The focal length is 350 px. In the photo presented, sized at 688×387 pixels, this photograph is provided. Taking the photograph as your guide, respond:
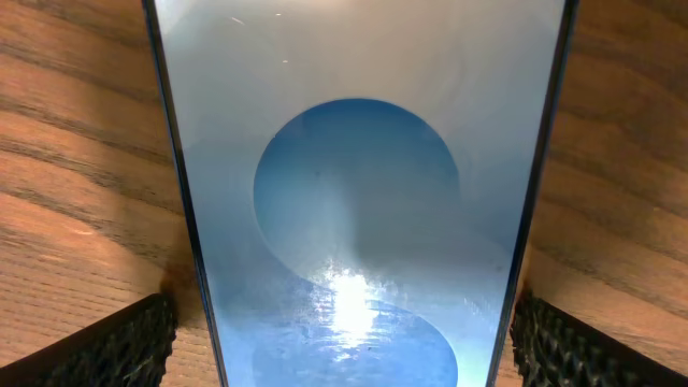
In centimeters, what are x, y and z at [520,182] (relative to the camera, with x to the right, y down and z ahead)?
(3.7, -0.3, 7.4)

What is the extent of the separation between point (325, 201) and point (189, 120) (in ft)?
0.103

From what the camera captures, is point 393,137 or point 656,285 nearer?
point 393,137

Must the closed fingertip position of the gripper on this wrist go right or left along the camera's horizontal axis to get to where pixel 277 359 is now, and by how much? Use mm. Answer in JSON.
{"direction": "left", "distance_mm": 17}

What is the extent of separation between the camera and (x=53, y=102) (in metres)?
0.074

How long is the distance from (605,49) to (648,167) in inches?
1.19

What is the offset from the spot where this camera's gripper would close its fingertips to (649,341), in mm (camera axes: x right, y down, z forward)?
(88, 9, 4)

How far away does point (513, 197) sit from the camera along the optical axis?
0.075 meters

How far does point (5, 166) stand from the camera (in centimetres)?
7.9

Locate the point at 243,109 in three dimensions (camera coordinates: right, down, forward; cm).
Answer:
(-2.0, -1.7, 6.8)

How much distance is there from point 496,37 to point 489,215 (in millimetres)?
36

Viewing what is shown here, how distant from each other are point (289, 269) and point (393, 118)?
41 mm

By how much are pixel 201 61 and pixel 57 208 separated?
0.179 ft

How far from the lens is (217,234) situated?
3.08 inches

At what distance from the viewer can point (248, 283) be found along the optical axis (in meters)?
0.083

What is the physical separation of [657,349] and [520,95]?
0.303ft

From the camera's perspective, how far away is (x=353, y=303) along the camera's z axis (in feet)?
0.276

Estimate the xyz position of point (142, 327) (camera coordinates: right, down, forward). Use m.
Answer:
(-0.048, 0.031, 0.081)

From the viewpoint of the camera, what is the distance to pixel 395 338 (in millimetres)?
88

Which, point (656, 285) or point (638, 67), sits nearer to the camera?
point (638, 67)

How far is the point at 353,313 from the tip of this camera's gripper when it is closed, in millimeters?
11

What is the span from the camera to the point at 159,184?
0.081 m

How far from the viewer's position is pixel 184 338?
0.099 m

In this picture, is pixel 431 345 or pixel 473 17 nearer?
pixel 473 17
